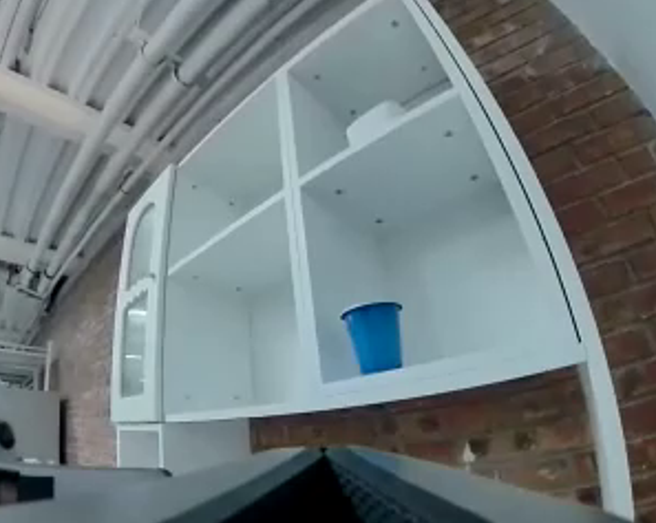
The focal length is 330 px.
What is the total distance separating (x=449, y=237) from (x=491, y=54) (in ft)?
1.749

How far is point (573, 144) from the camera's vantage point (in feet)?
1.831

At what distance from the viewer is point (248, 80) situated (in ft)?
4.519

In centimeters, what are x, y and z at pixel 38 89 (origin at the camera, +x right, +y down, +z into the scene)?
(-153.6, -94.9, 135.5)

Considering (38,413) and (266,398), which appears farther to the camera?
(38,413)

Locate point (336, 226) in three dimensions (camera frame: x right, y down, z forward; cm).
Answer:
(1.4, -5.8, 54.3)

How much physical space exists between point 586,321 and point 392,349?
19.5cm

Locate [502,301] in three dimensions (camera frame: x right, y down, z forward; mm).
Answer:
(279, 61, 494)

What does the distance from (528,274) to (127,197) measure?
2.096 m

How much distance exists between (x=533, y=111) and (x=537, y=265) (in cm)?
54.3

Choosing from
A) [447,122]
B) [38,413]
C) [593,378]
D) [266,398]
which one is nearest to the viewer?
[593,378]

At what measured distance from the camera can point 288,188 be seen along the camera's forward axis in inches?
20.28

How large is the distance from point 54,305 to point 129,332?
11.586ft

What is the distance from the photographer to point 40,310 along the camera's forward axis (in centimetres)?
306.5

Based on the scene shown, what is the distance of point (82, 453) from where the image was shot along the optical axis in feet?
5.686

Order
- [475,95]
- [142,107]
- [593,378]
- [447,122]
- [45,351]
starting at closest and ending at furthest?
[593,378], [475,95], [447,122], [142,107], [45,351]

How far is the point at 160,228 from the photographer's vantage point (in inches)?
30.47

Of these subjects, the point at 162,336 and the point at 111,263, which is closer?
the point at 162,336

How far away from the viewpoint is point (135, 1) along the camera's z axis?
1192 mm

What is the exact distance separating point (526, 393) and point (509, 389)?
0.032 metres

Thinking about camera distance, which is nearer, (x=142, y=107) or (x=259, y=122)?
(x=259, y=122)

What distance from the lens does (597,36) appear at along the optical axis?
1.731ft

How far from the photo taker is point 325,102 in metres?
0.715
